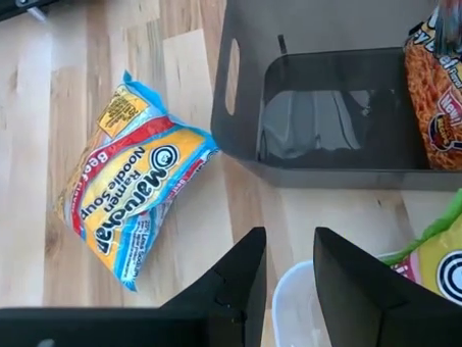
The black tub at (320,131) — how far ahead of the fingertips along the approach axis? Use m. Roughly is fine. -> Looks like 0.17 m.
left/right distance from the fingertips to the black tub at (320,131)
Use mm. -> For the black tub at (320,131): 38 mm to the right.
